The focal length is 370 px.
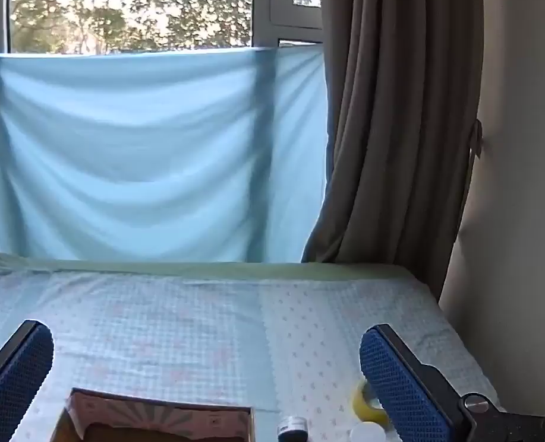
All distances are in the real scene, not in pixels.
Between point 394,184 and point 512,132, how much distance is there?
15.67 inches

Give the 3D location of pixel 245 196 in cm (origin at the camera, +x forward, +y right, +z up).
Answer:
(122.0, -9.1, 8.2)

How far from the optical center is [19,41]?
0.906 meters

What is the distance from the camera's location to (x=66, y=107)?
0.995m

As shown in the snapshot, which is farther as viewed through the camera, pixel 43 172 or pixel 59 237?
pixel 59 237

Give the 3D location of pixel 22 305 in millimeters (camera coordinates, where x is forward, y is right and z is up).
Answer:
(773, -642, -228)

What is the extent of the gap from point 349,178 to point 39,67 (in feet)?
3.353

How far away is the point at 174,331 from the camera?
0.797 meters

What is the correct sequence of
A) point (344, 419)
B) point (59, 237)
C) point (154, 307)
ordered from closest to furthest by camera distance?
point (344, 419) → point (154, 307) → point (59, 237)

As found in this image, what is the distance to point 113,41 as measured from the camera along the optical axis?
97.3cm

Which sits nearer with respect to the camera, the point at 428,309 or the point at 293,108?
the point at 428,309

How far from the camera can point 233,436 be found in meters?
0.569

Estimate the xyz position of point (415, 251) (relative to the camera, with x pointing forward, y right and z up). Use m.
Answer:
(1.177, 0.491, -0.100)

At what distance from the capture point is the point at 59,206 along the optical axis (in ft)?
3.708

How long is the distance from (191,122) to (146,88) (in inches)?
6.95

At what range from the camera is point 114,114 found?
1.035 m

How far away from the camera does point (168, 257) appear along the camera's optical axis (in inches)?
50.06

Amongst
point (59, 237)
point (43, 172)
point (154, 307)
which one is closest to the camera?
point (154, 307)

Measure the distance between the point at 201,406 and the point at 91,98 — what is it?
37.51 inches

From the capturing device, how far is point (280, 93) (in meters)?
1.086

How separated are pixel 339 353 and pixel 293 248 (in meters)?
0.587

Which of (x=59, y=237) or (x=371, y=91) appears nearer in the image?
(x=371, y=91)

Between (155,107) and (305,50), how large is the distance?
1.634 feet
